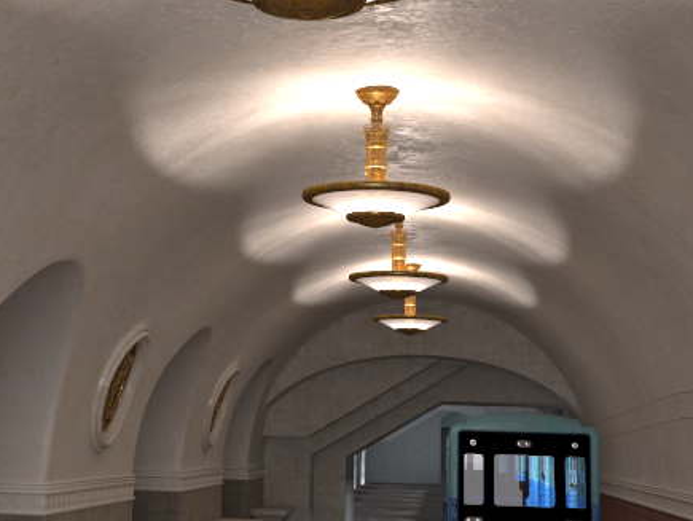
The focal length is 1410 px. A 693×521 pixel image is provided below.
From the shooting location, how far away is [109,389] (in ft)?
42.6

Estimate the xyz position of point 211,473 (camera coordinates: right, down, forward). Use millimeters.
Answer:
(-1859, 2908, 19462)

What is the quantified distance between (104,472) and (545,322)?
8569 millimetres

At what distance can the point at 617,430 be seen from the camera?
64.2 ft

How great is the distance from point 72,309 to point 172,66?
3.41m

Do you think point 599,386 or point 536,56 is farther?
point 599,386

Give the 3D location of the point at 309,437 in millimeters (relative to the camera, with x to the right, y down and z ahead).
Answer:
(-666, 3135, 25440)

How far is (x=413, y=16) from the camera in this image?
26.2 ft

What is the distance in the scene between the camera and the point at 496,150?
36.5ft

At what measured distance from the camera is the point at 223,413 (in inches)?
769

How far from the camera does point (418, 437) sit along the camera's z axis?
61.3 m

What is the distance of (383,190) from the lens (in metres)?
9.20

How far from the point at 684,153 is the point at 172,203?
4.19 m

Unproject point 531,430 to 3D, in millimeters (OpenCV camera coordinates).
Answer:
(2701, 2491, 21247)

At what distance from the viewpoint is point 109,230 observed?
10.3 meters

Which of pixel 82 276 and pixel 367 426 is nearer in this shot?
pixel 82 276

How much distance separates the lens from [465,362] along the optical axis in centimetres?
2541

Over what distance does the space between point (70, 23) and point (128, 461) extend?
8226mm

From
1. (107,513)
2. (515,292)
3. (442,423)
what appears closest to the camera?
(107,513)

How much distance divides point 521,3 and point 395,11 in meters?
0.83

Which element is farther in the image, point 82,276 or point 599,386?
point 599,386

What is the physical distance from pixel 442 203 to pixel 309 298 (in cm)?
1037

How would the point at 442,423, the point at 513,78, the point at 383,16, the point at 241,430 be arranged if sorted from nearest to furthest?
1. the point at 383,16
2. the point at 513,78
3. the point at 241,430
4. the point at 442,423
